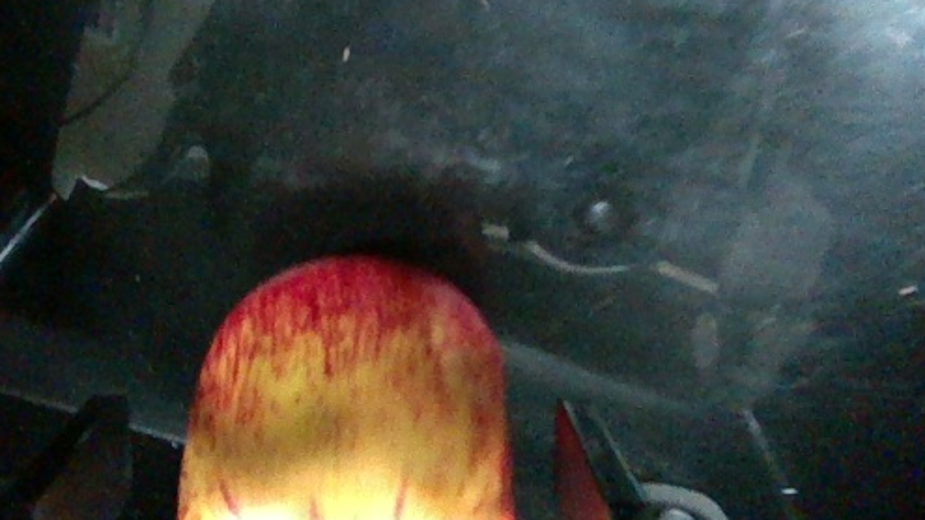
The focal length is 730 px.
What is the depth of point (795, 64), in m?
0.144
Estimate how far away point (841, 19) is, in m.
0.139
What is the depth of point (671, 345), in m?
0.179
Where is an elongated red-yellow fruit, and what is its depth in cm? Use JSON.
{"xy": [346, 461], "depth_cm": 11.5}
